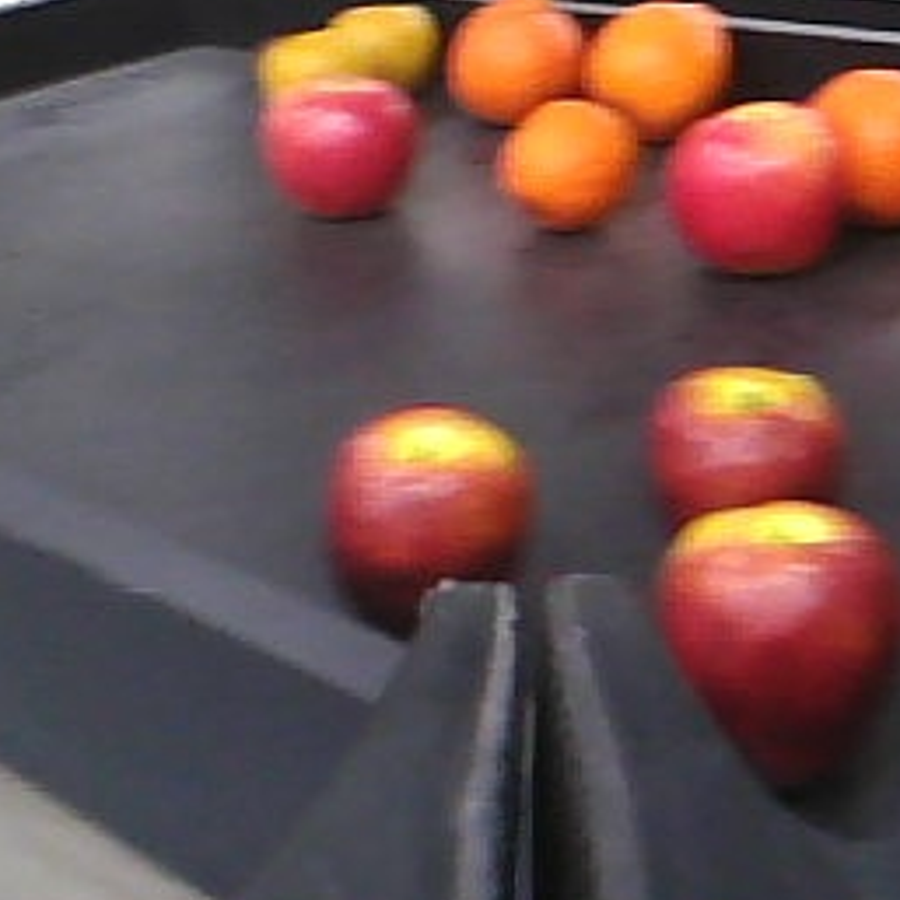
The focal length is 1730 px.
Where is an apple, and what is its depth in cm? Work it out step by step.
Location: (786, 611)
Edges: (716, 513), (866, 723)
Apparent size = √((866 − 716)² + (723 − 513)²) = 258 px
Actual size ≈ 7.6 cm
Depth = focal length × actual size / apparent size = 1730 × 7.6 / 258 = 51.0 cm
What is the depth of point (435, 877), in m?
0.080
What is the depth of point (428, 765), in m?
0.091
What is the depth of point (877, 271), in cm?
93.3
